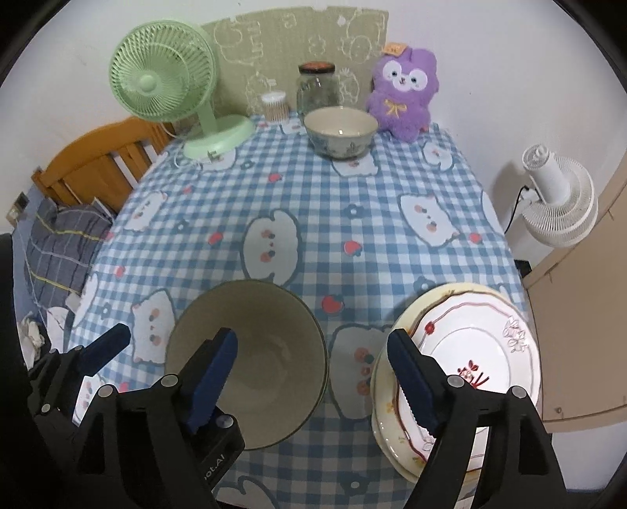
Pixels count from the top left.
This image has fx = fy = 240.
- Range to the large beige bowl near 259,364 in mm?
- Somewhere near 183 mm.
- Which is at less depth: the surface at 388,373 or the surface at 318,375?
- The closer one is the surface at 318,375.
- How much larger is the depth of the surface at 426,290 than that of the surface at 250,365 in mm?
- 75 mm.
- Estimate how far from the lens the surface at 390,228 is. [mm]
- Around 312 mm.
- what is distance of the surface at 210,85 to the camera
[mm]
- That's 284 mm.
